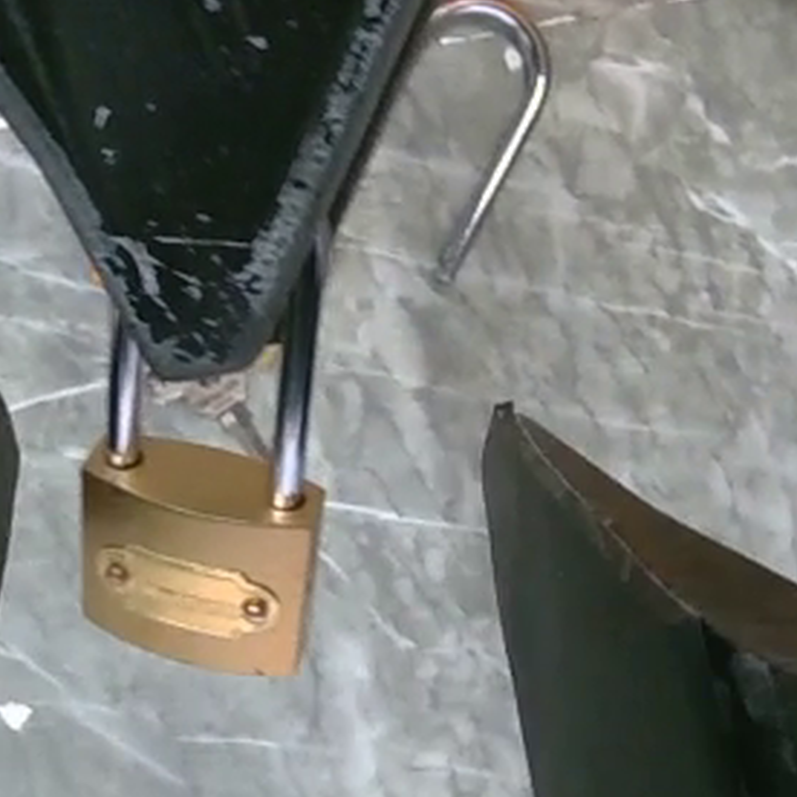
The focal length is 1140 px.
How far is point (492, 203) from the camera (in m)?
0.33
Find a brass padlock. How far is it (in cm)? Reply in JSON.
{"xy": [200, 535], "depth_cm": 13.5}
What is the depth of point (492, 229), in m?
0.34
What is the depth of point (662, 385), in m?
0.34
